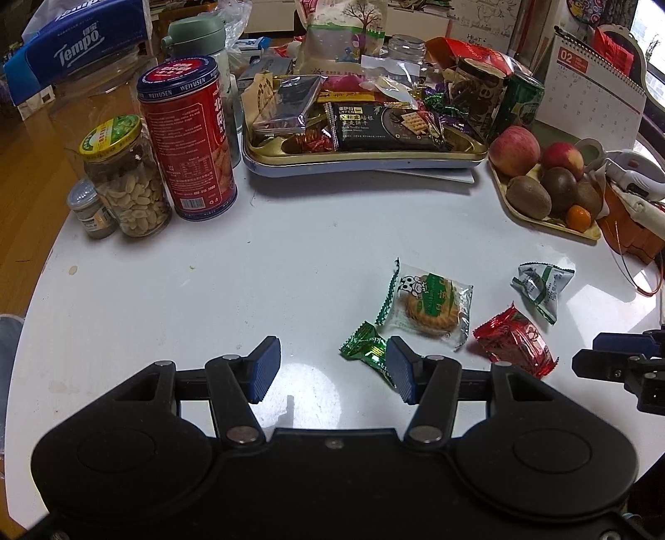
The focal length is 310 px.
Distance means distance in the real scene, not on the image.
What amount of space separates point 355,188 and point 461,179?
0.13 meters

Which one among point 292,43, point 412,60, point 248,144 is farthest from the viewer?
point 292,43

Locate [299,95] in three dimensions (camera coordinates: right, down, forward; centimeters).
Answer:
(-4.2, -20.5, 32.0)

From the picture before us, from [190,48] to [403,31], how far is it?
83.18 inches

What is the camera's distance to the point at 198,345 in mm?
230

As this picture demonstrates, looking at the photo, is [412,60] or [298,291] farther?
[412,60]

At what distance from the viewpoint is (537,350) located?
0.686ft

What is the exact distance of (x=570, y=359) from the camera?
24.1cm

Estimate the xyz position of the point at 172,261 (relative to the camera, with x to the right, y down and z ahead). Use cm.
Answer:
(-15.9, -0.9, 27.4)

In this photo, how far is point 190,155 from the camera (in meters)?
0.24

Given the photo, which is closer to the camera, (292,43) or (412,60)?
(412,60)

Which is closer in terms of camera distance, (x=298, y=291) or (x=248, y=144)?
(x=298, y=291)

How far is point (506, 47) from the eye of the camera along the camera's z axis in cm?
181.3

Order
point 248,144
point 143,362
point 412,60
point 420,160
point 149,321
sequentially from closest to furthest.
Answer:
point 143,362 < point 149,321 < point 248,144 < point 420,160 < point 412,60

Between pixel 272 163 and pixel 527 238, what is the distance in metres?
0.31

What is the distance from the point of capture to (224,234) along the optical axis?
29.7 cm

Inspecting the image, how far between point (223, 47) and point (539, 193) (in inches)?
15.51

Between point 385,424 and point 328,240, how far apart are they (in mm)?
177

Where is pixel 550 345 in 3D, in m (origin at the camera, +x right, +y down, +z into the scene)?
(0.215, 0.076, 0.250)

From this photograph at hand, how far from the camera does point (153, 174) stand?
253mm

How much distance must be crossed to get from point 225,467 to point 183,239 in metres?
0.28

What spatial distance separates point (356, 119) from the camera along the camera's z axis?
11.79 inches

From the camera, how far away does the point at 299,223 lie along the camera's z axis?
1.020 feet
